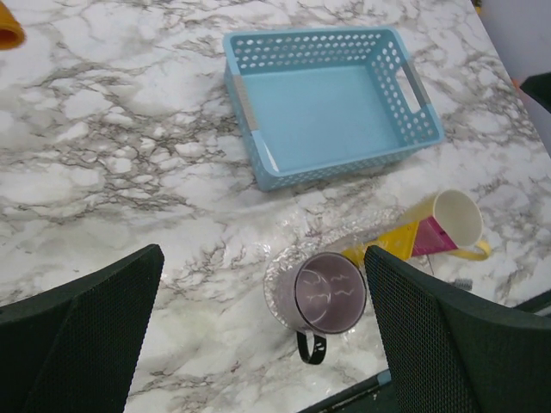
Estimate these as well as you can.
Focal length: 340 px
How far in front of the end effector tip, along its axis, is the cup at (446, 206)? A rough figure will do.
9 in
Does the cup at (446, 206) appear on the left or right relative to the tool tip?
right
